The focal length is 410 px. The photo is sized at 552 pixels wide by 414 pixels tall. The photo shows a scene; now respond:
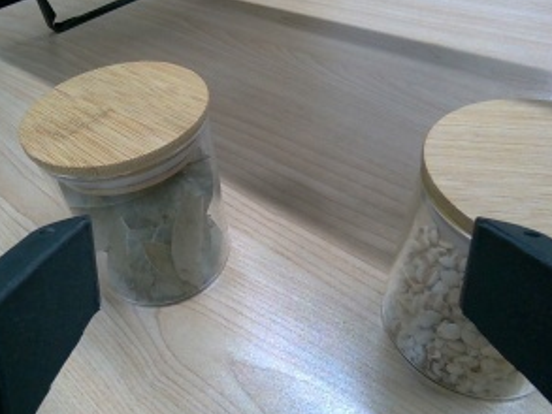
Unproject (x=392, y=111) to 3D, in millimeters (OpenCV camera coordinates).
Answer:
(77, -63, 280)

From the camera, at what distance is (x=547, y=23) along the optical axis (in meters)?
0.36

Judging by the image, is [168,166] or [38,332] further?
[168,166]

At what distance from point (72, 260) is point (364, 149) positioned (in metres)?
0.20

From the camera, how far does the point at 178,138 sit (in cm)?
12.7

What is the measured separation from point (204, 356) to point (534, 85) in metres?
0.28

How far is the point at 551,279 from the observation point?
71mm

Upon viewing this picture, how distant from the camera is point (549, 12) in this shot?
37.8 cm

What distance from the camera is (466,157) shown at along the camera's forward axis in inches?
4.74

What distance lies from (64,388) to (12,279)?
0.12m

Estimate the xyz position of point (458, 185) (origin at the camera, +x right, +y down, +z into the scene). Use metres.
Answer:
(0.048, -0.006, 0.112)

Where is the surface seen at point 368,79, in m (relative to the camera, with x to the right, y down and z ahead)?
(0.068, -0.094, 0.311)

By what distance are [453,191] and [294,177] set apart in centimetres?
13.2

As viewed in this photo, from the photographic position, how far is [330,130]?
0.880ft

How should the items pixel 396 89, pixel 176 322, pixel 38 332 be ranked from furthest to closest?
pixel 396 89 → pixel 176 322 → pixel 38 332

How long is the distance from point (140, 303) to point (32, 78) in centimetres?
26.9

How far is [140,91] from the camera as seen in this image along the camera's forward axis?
0.15 meters

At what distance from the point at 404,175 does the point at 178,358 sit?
0.15 meters

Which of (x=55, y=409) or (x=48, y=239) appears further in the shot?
(x=55, y=409)

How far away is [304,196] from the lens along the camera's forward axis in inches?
8.94

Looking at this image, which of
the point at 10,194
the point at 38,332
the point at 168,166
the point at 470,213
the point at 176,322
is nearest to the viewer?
the point at 38,332

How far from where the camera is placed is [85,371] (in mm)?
160

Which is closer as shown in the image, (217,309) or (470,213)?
(470,213)
